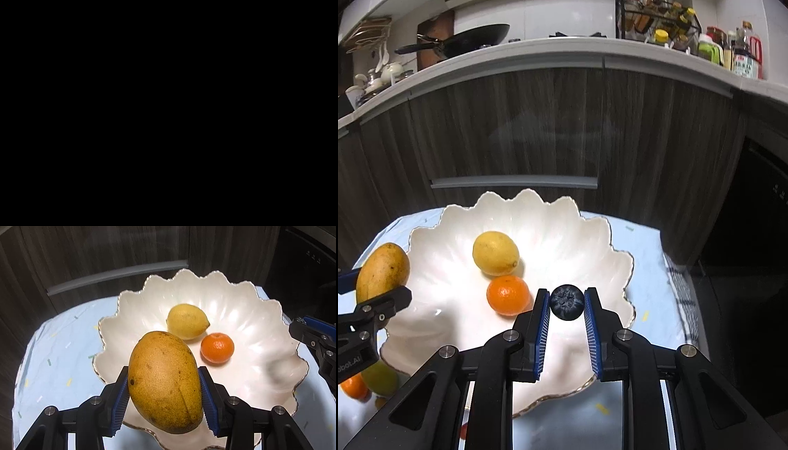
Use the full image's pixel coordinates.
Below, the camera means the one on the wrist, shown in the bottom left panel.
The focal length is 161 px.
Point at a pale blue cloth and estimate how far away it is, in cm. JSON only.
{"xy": [60, 339], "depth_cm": 26.9}
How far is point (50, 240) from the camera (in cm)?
38.5
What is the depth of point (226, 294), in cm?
27.4
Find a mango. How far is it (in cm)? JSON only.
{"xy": [164, 381], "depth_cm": 9.0}
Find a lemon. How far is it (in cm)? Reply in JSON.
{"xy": [187, 321], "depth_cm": 22.1}
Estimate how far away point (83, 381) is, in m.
0.216
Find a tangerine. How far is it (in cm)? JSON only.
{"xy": [217, 347], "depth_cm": 20.2}
